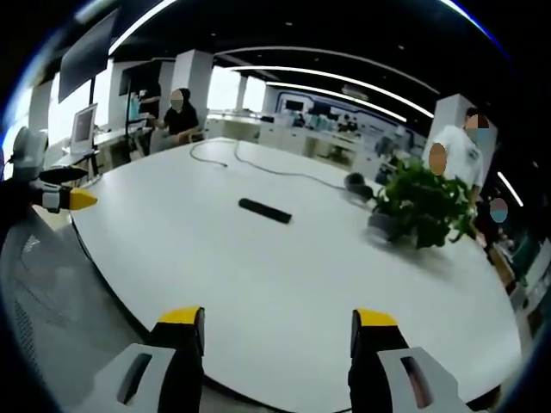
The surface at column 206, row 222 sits 16in from the camera.
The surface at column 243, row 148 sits 41in from the camera.
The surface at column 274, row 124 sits 102in from the camera.
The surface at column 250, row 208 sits 19in from the camera.
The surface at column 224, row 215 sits 18in from the camera.
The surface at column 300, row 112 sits 176in from the camera.
